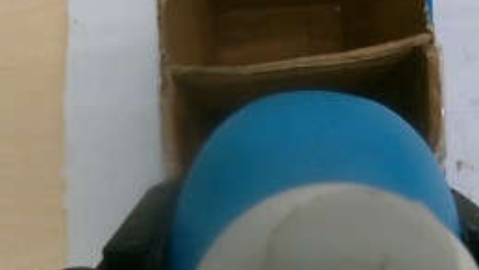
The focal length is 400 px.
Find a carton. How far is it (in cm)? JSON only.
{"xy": [280, 24], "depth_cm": 31.1}
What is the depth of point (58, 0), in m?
0.34
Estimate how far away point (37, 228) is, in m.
0.33
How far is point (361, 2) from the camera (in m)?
0.24
